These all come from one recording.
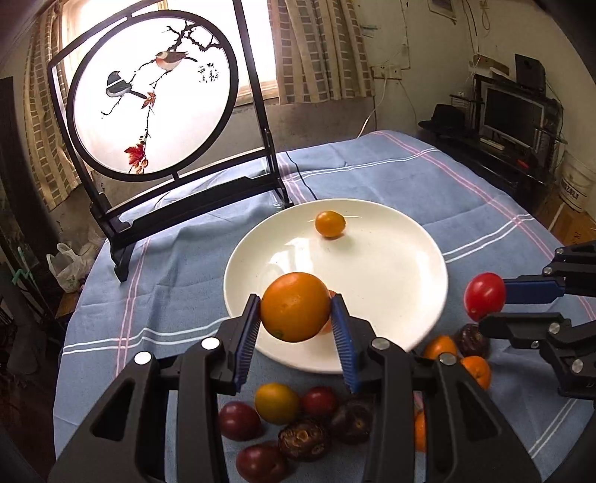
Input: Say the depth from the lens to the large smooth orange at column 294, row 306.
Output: Roughly 10.6 cm
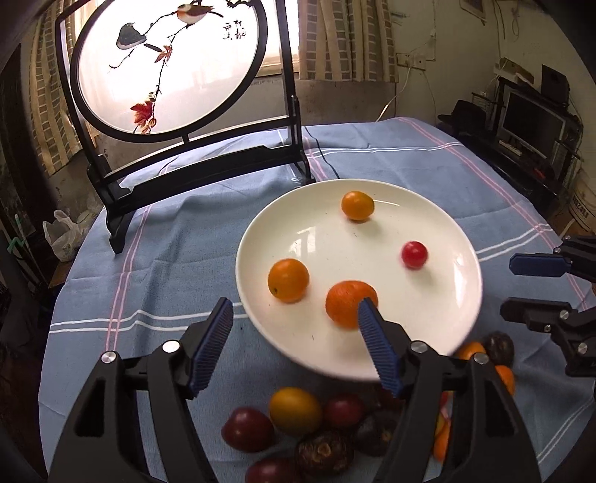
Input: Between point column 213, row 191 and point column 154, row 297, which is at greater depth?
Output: Point column 213, row 191
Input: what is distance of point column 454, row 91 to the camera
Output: Roughly 86.1 cm
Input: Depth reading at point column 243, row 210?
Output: Roughly 33.6 cm
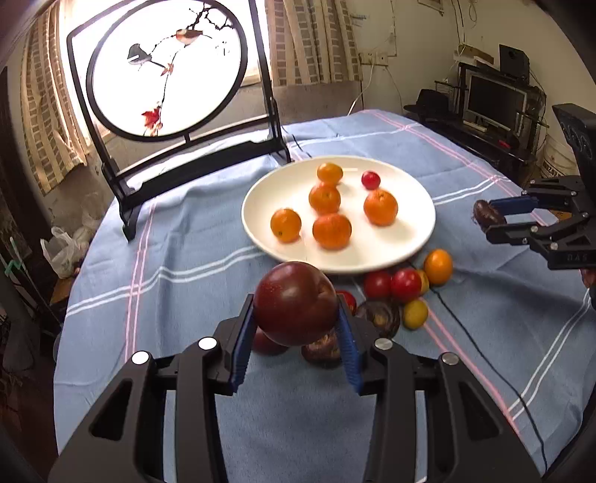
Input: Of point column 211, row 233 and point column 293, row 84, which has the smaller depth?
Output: Point column 211, row 233
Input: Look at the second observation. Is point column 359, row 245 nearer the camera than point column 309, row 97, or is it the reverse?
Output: Point column 359, row 245
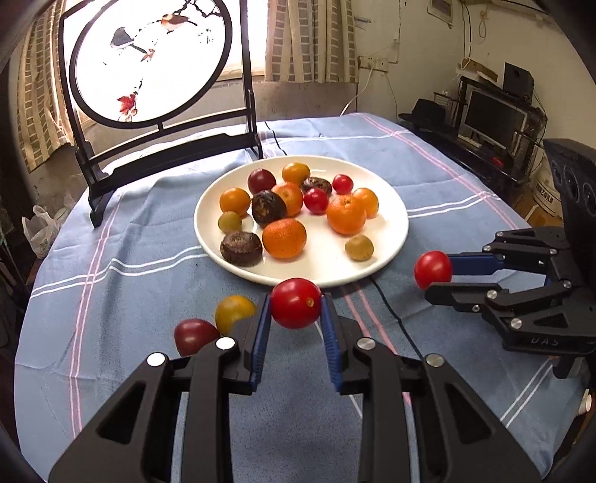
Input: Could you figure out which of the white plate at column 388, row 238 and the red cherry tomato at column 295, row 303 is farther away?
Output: The white plate
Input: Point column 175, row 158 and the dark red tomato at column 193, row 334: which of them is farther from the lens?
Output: Point column 175, row 158
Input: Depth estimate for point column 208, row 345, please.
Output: Roughly 7.6 cm
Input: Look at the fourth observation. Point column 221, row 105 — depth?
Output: Roughly 89.5 cm
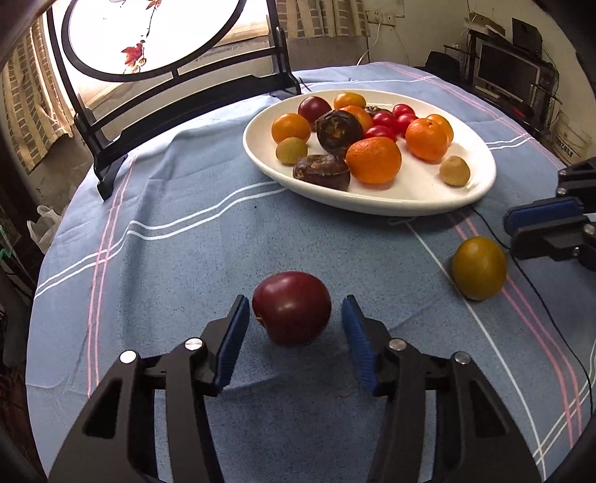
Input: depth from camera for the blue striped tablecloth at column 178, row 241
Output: Roughly 17.2 cm
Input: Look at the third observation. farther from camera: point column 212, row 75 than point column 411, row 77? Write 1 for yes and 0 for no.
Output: 0
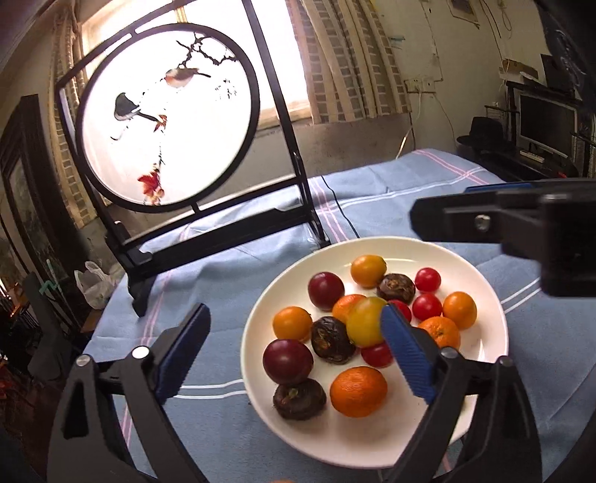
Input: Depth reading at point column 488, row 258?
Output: Roughly 23.1 cm
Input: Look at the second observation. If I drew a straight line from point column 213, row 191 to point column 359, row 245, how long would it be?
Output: Roughly 26.3 cm
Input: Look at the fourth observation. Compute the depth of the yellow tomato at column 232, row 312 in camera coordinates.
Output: Roughly 16.9 cm
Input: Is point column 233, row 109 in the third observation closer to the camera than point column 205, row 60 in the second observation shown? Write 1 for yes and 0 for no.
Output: 0
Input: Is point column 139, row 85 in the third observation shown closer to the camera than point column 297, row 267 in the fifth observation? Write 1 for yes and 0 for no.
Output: 0
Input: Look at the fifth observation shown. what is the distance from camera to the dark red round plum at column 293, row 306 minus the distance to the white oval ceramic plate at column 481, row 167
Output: Roughly -5.8 cm
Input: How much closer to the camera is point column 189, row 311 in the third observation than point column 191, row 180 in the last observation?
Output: 7.7 cm
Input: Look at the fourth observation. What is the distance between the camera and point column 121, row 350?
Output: Roughly 15.8 cm
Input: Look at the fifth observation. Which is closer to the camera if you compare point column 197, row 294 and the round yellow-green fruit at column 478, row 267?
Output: The round yellow-green fruit at column 478, row 267
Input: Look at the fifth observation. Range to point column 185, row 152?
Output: Roughly 27.1 cm
